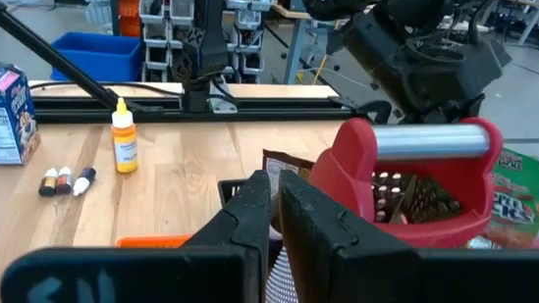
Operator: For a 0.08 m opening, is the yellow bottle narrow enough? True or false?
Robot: True.
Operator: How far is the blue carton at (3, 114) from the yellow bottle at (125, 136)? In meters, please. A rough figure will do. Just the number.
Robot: 0.16
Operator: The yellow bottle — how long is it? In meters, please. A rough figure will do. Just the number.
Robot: 0.11
